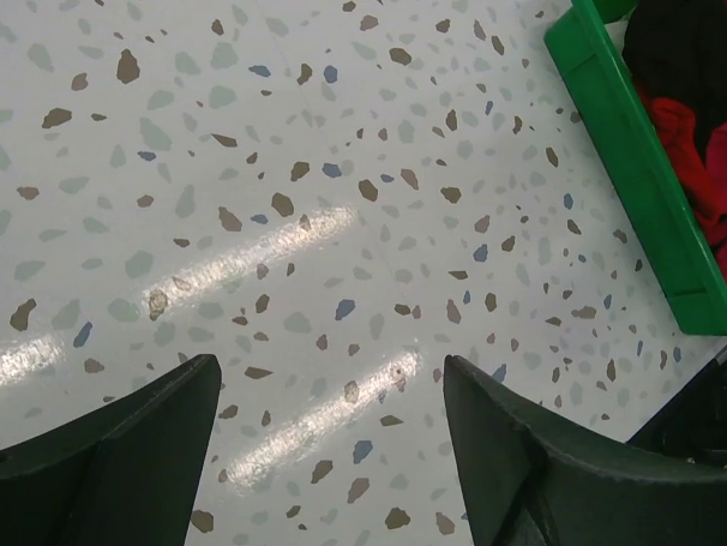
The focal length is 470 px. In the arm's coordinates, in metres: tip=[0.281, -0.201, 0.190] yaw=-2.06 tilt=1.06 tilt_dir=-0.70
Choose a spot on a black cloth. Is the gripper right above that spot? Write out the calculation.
Black cloth: at (677, 53)
Going straight down, the gripper lands at: (249, 367)
Gap right in the picture ≈ 0.317 m
Gap up in the picture ≈ 0.249 m
Picture right, in the arm's axes = (cos(yaw), sin(yaw)) = (cos(-2.06), sin(-2.06)) = (-0.470, -0.883)
Picture up, in the arm's axes = (-sin(yaw), cos(yaw)) = (0.883, -0.470)
Move = gap right × picture right + gap up × picture up = 0.317 × (-0.470, -0.883) + 0.249 × (0.883, -0.470) = (0.071, -0.397) m
Goal = tip + move = (0.281, -0.201) + (0.071, -0.397) = (0.352, -0.598) m
Distance to move = √(0.071² + (-0.397)²) = 0.403 m
Lined up (within 0.02 m)? 0.403 ≥ 0.02, so no
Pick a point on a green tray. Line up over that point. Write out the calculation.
Green tray: at (594, 71)
Going straight down, the gripper lands at: (249, 367)
Gap right in the picture ≈ 0.302 m
Gap up in the picture ≈ 0.272 m
Picture right, in the arm's axes = (cos(yaw), sin(yaw)) = (cos(-2.06), sin(-2.06)) = (-0.470, -0.883)
Picture up, in the arm's axes = (-sin(yaw), cos(yaw)) = (0.883, -0.470)
Move = gap right × picture right + gap up × picture up = 0.302 × (-0.470, -0.883) + 0.272 × (0.883, -0.470) = (0.098, -0.395) m
Goal = tip + move = (0.281, -0.201) + (0.098, -0.395) = (0.379, -0.596) m
Distance to move = √(0.098² + (-0.395)²) = 0.407 m
Lined up already (within 0.02 m)? 0.407 ≥ 0.02, so no
